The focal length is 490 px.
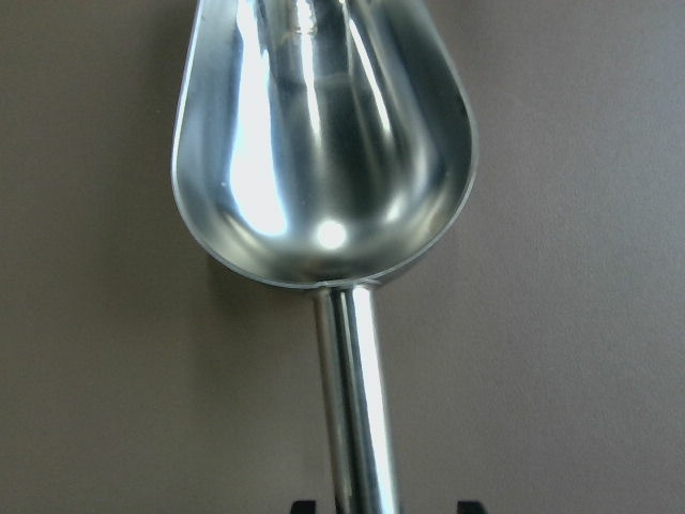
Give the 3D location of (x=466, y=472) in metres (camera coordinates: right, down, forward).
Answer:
(0.044, 0.079, 0.179)

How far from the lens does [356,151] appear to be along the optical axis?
0.184 m

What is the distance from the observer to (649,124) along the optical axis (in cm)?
19.2

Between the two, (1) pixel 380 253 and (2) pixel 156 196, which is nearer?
(1) pixel 380 253

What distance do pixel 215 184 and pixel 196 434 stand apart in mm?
93

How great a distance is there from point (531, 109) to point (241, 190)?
0.117 m

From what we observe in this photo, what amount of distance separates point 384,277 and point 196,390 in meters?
0.085

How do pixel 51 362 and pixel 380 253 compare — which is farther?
pixel 51 362

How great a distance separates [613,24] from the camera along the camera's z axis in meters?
0.198

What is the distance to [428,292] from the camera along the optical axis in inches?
7.41

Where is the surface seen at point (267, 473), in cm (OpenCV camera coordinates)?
(-2.8, 8.0, 18.2)

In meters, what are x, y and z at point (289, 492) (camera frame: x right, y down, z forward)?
(-0.020, 0.087, 0.181)

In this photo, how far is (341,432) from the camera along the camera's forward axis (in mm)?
163

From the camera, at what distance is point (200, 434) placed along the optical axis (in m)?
0.185

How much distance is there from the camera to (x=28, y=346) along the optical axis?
193 millimetres

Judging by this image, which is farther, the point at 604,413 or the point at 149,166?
the point at 149,166

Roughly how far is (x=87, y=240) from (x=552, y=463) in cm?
19.6

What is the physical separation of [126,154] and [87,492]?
0.131 meters

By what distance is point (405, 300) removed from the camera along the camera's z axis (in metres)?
0.188

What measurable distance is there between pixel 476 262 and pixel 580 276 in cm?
3.9

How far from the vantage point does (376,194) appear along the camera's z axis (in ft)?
0.588
